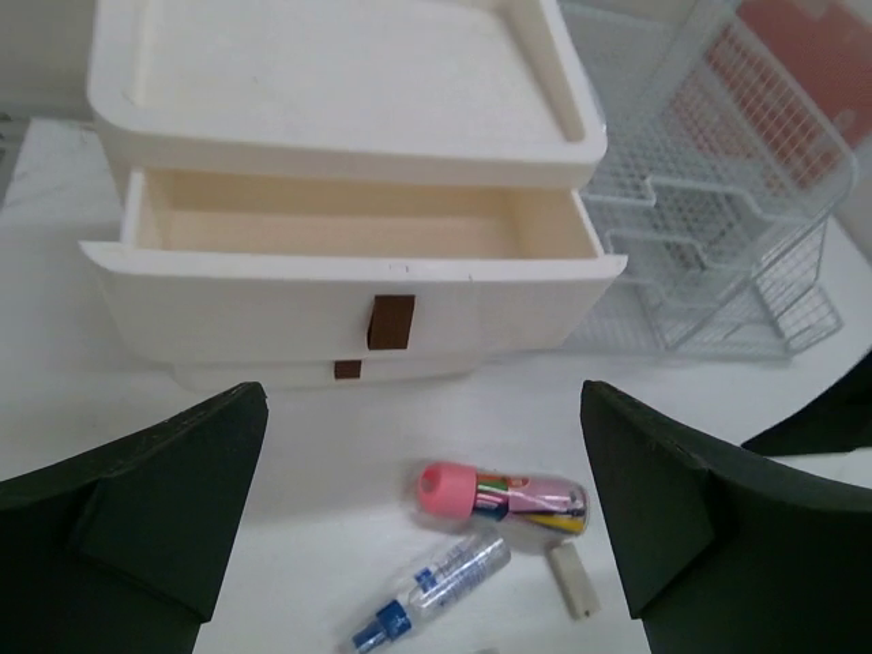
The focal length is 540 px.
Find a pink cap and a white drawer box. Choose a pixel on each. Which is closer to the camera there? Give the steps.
Pink cap: pixel (446, 484), depth ≈ 40.4 cm
White drawer box: pixel (237, 273), depth ≈ 22.4 cm
Depths: 22.4 < 40.4
Closer to the camera: white drawer box
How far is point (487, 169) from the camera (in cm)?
28.9
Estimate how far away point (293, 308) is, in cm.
25.0
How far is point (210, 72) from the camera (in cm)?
27.9
